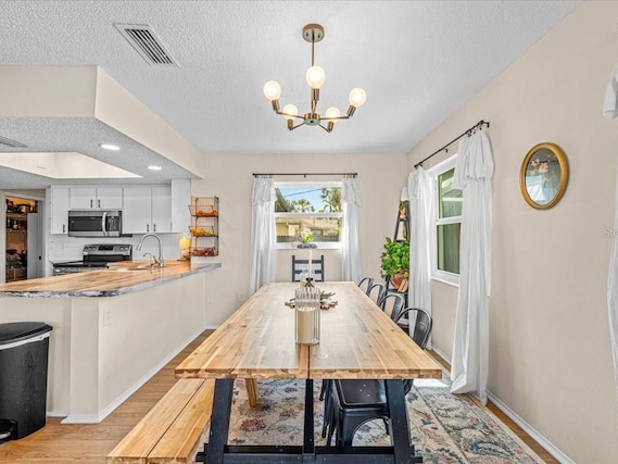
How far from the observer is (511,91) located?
2.61 m

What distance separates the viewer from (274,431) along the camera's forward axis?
8.03 ft

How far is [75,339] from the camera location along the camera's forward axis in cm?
269

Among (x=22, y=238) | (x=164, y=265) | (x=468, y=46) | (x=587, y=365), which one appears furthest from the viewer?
(x=22, y=238)

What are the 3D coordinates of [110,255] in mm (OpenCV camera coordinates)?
(-3232, 389, 5854)

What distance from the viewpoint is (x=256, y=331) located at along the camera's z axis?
6.40 ft

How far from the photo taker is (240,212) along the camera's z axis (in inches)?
208

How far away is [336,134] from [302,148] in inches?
30.8

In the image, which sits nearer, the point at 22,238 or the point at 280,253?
the point at 280,253

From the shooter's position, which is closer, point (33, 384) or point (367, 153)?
point (33, 384)

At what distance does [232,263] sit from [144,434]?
3.64m

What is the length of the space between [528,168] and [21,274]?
7744mm

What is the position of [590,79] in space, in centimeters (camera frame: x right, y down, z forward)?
(150, -81, 190)

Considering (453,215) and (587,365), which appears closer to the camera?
(587,365)

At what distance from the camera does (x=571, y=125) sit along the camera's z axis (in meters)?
2.03

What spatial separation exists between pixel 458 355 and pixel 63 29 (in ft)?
12.0

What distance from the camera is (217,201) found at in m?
5.28

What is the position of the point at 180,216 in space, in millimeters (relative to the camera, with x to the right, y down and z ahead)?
(-1907, -226, 5352)

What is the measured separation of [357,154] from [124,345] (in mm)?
3792

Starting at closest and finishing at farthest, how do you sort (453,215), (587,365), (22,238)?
1. (587,365)
2. (453,215)
3. (22,238)

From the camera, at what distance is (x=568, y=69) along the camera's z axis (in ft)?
6.75

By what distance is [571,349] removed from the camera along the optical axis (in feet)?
6.63

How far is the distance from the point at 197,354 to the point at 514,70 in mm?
2774
